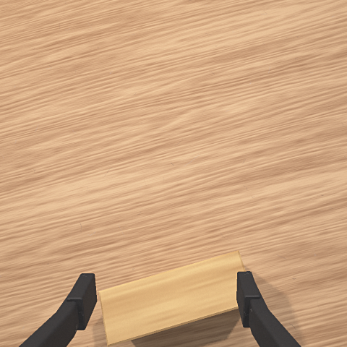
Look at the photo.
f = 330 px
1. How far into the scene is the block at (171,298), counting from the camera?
21.1 cm
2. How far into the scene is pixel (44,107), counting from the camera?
34.6 cm
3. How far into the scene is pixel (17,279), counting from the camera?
28.4 cm
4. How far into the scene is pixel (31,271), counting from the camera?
28.5 cm
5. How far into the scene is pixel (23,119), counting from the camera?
34.4 cm
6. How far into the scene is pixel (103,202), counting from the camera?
29.9 cm
